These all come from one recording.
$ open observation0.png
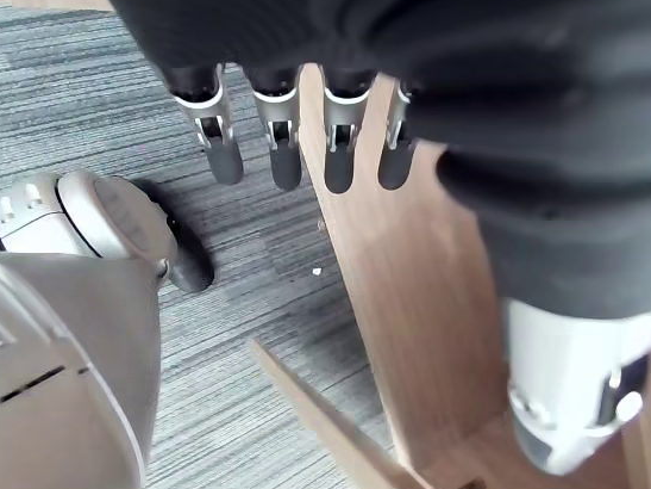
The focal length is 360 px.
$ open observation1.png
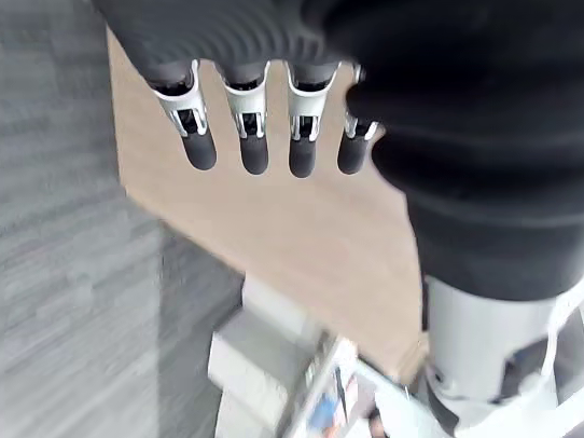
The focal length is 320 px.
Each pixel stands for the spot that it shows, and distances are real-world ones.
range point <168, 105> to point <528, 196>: 11.3 centimeters.
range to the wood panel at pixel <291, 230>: 68.2 centimeters.
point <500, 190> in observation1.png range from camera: 8.8 centimeters.
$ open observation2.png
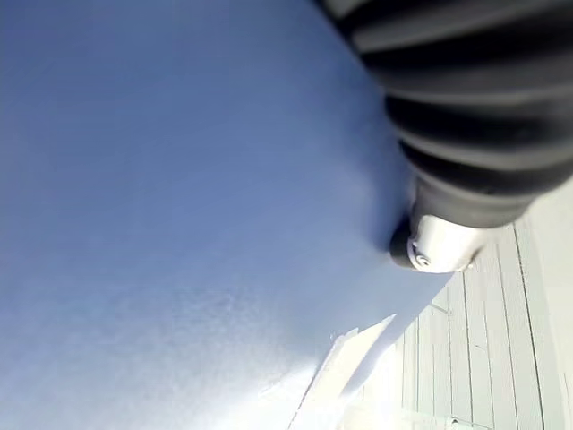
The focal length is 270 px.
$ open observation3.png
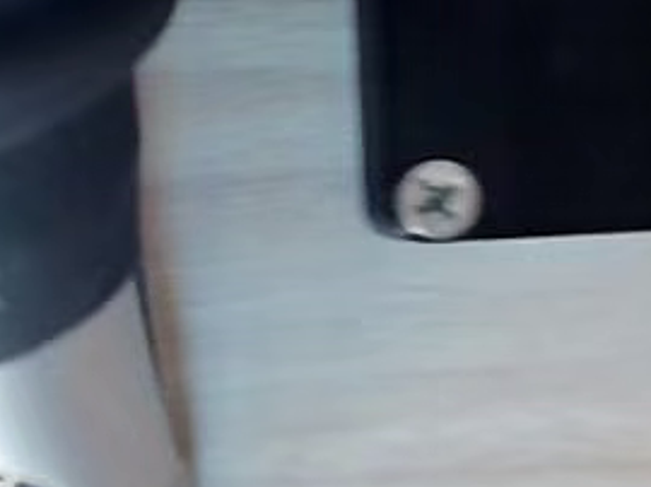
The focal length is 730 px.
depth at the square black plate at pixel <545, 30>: 8.2 centimeters.
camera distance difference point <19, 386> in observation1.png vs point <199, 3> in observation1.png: 89.0 centimeters.
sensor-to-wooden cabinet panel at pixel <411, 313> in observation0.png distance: 63.8 centimeters.
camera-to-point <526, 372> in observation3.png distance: 8.9 centimeters.
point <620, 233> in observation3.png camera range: 8.9 centimeters.
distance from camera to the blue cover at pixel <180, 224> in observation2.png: 6.6 centimeters.
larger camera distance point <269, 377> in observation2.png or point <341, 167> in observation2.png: Point <269, 377> in observation2.png.
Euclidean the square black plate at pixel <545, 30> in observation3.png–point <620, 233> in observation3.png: 2.4 centimeters.
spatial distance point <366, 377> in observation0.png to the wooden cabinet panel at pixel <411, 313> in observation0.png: 15.0 centimeters.
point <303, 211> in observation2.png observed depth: 7.7 centimeters.
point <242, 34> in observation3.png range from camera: 7.5 centimeters.
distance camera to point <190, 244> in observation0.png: 53.0 centimeters.
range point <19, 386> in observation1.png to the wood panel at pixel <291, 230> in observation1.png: 98.9 centimeters.
